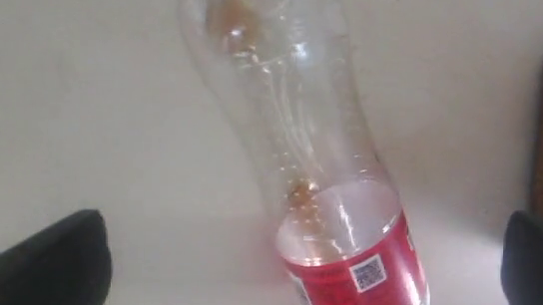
* **shift to point the fingers at the bottle:** left: 3 cm and up: 4 cm
